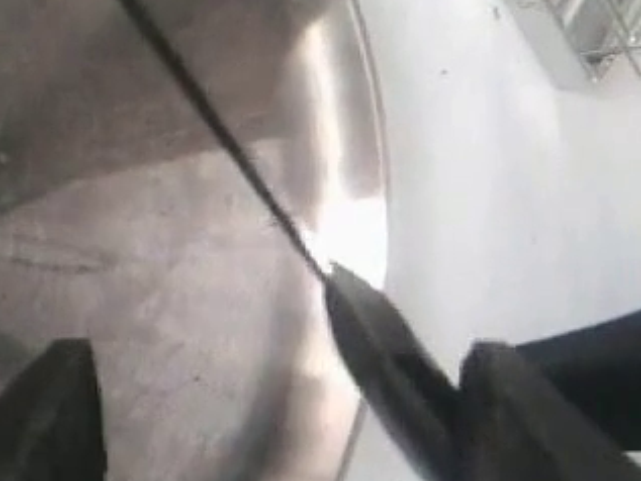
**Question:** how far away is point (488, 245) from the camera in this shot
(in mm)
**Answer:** 329 mm

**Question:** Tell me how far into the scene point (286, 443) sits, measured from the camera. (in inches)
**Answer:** 10.3 in

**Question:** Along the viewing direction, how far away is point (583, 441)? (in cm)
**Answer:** 9.5 cm

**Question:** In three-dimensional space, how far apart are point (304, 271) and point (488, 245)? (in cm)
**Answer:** 8.5 cm

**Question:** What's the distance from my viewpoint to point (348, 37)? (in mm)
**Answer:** 275 mm

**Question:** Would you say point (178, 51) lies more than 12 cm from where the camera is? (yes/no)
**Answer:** Yes

